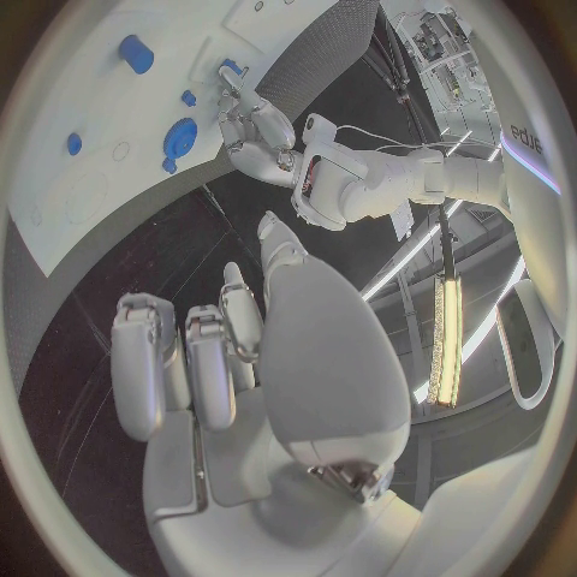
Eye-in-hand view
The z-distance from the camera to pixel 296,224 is 1.023 metres.
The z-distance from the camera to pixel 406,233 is 1.047 metres.
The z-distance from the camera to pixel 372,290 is 2.321 metres.
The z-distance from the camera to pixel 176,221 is 0.721 metres.
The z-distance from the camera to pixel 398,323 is 2.418 metres.
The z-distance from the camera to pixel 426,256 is 2.486 metres.
